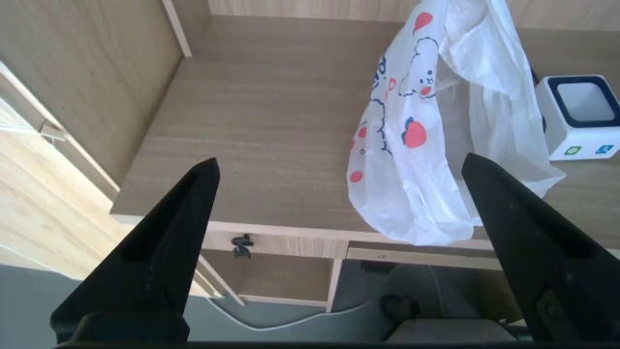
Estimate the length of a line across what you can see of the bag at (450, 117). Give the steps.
Actual span ≈ 25.0 cm
Edge pixels: (352, 149), (533, 91)
Span in pixels = √((533 - 352)² + (149 - 91)²) = 190 px
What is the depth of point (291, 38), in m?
0.64
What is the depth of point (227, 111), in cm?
52.7
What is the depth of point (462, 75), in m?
0.47
